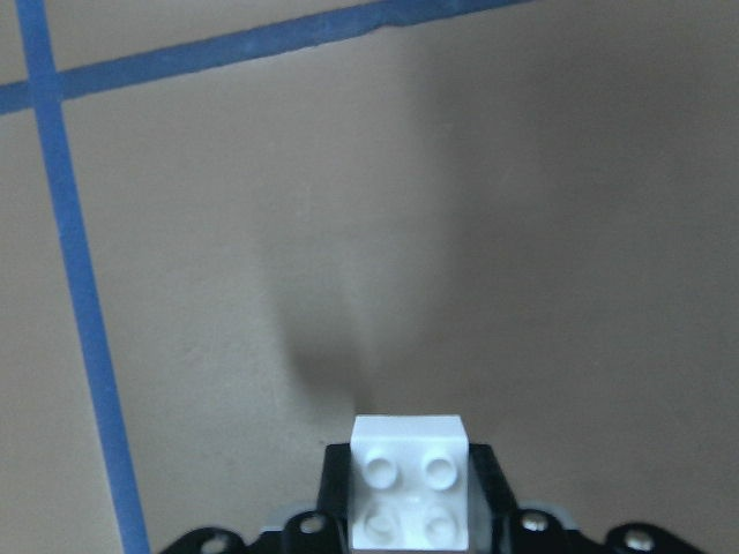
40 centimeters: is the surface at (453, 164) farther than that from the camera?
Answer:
no
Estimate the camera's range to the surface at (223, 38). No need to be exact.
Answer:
18 centimeters
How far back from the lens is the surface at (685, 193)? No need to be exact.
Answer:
18 centimeters
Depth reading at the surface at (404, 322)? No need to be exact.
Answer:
19 centimeters
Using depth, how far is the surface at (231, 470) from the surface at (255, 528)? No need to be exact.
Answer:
2 centimeters
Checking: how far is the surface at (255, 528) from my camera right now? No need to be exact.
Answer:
20 centimeters
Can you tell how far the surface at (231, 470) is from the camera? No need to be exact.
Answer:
19 centimeters
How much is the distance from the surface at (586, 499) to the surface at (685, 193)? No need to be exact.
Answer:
11 centimeters
